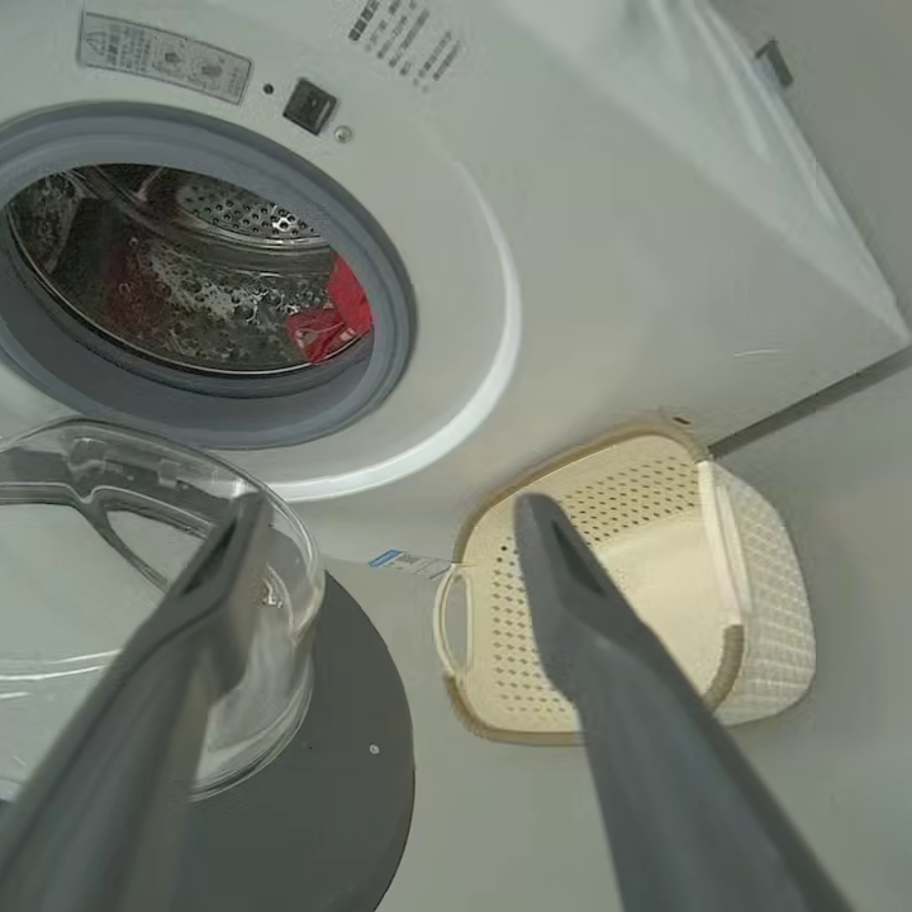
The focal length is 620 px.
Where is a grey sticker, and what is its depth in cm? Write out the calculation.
Pixel: (124, 46)
Edge pixels: (81, 36), (248, 79)
Apparent span = sqrt((248 - 81)**2 + (79 - 36)**2) = 172 px
Real span ~ 8.1 cm
Depth = focal length * real span / apparent span = 620 * 8.1 / 172 = 29.2 cm
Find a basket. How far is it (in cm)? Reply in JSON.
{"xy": [682, 530], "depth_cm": 55.2}
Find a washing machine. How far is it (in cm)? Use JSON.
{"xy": [373, 242], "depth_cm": 37.2}
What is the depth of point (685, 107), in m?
0.315
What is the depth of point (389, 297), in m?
0.410
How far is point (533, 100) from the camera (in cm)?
28.0
